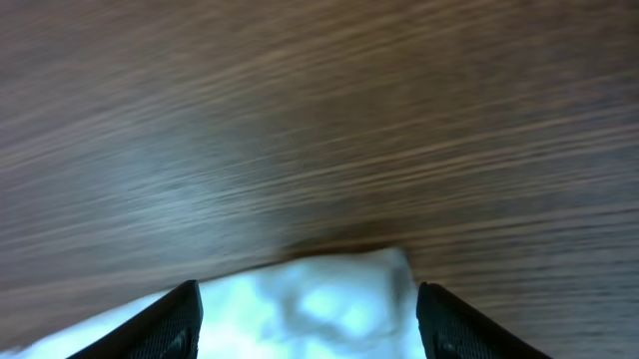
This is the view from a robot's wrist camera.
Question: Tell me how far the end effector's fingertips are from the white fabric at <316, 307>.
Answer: 0.9 in

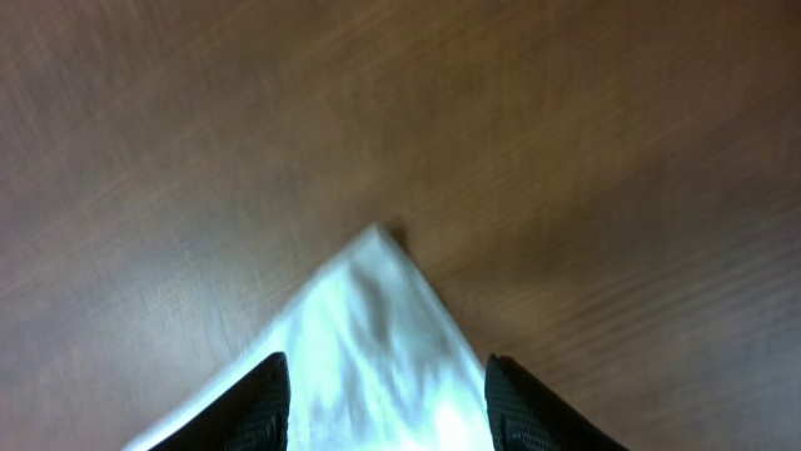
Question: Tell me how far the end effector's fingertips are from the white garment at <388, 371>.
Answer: 1.5 in

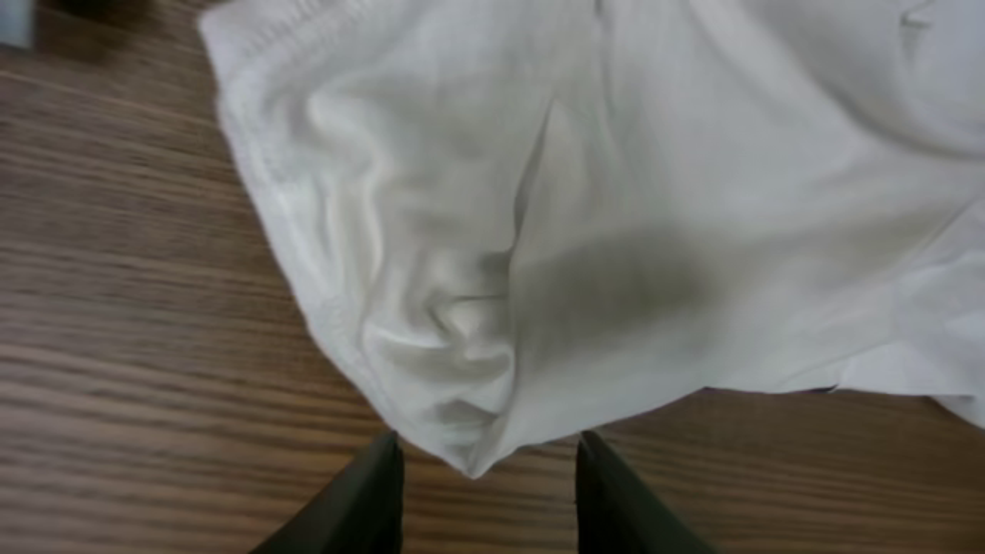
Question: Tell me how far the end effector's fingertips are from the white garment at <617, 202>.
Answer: 3.4 in

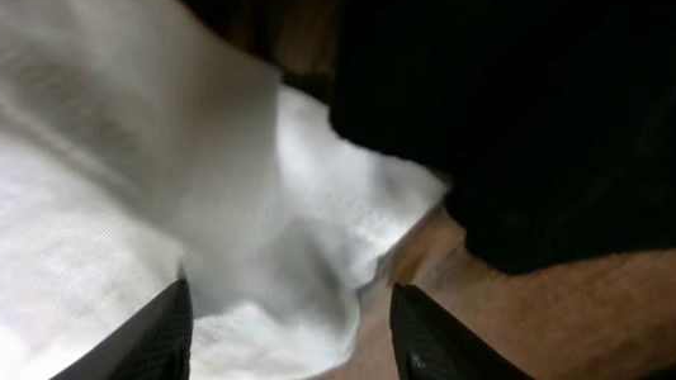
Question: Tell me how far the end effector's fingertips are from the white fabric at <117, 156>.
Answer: 2.0 in

